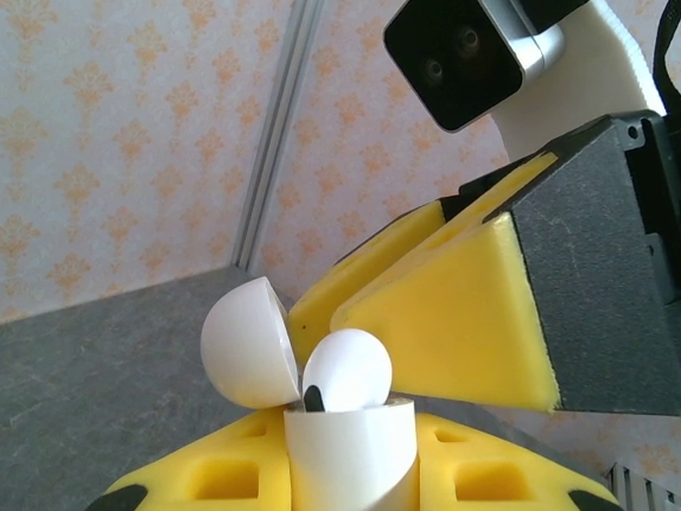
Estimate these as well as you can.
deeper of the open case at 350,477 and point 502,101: point 502,101
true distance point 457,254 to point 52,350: 23 inches
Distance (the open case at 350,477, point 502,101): 5 inches
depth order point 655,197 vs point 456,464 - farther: point 655,197
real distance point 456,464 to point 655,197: 3 inches
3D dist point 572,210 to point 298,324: 3 inches
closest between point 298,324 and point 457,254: point 457,254
